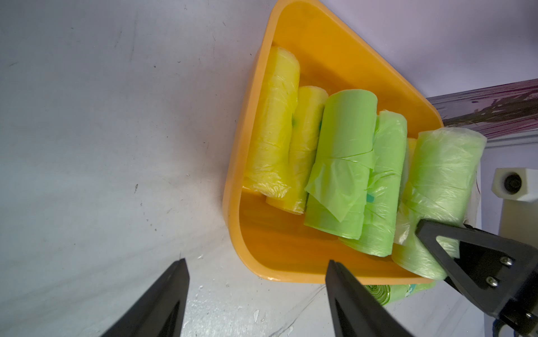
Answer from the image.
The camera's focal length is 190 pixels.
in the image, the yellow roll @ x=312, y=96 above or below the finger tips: above
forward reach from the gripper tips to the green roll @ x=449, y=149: 11.5 centimetres
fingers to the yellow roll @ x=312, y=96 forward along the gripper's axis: 15.4 centimetres
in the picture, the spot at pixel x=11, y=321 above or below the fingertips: below
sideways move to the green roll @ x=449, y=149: right 18.6 centimetres
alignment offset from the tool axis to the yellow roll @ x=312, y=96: right 5.2 centimetres; up 5.8 centimetres
